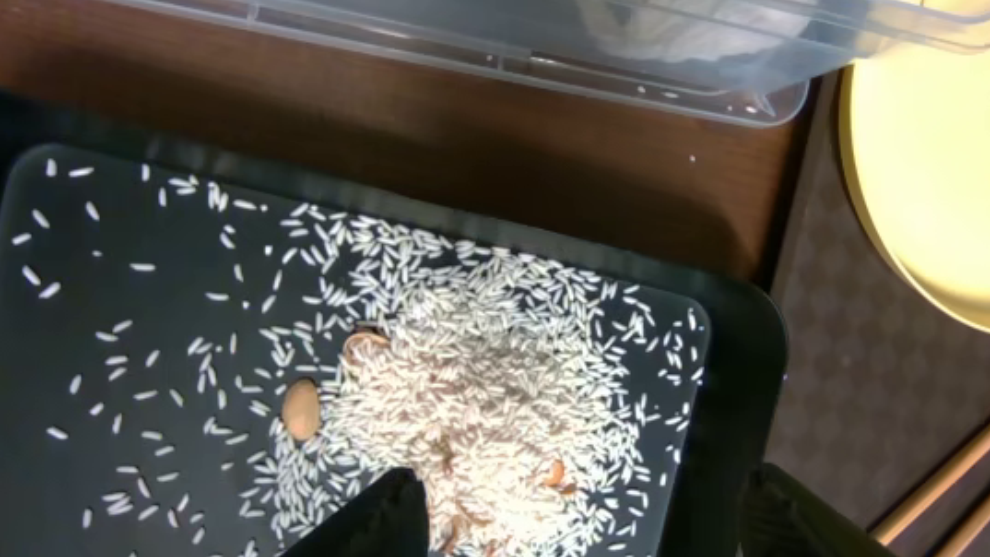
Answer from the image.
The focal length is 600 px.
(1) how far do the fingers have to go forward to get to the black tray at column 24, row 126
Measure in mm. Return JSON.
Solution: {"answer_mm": 108}
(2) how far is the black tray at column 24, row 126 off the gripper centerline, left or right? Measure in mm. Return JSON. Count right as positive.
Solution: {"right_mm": -164}
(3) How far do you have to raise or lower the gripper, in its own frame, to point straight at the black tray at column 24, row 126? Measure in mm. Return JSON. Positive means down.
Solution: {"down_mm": -37}
